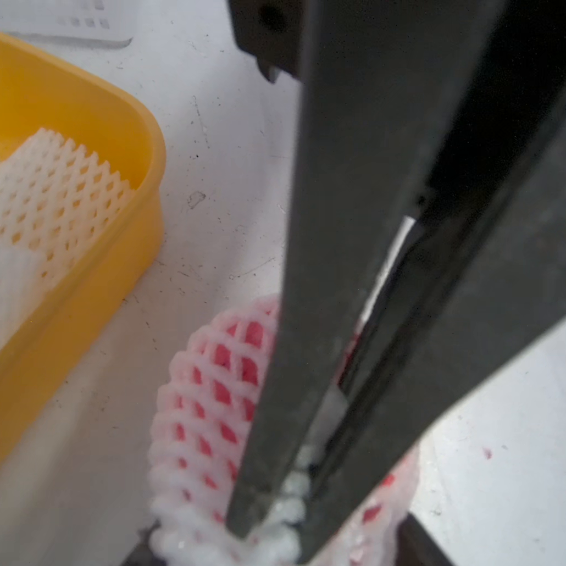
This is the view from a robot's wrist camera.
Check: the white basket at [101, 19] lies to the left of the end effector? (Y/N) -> Y
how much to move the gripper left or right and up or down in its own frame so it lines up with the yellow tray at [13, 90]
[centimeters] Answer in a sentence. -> To line the gripper up with the yellow tray at [13, 90] in its own frame, it should move 15.9 cm to the left and 10.4 cm up.
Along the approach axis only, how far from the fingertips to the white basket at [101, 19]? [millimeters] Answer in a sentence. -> Along the tool axis, the white basket at [101, 19] sits beyond the tool tip by 285 mm.
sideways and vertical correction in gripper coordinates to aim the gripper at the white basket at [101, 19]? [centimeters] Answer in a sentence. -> To center the white basket at [101, 19] on the tool axis, the gripper moves 14.5 cm to the left and 15.4 cm up.
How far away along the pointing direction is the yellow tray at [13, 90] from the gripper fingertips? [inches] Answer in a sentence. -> Along the gripper's pointing direction, the yellow tray at [13, 90] lies ahead of the fingertips by 7.2 in.
